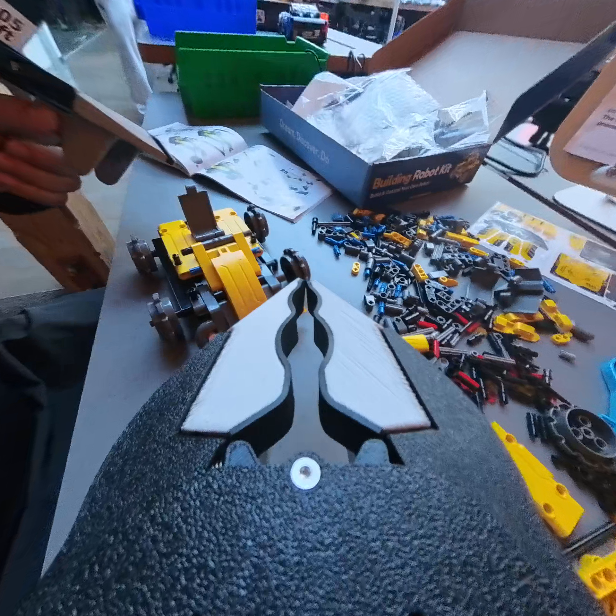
Looking through the camera, the surface at 522,178 is about 44.3 centimeters away.
Checking the surface at 181,106 against the surface at 33,438, the farther from the camera turns out to be the surface at 181,106.
From where the picture was taken, the surface at 202,226 is about 23.1 centimeters away.
Comparing the surface at 47,444 with the surface at 43,217, the nearer to the camera is the surface at 47,444.
Measured from the camera, the surface at 87,137 is 20.4 centimeters away.
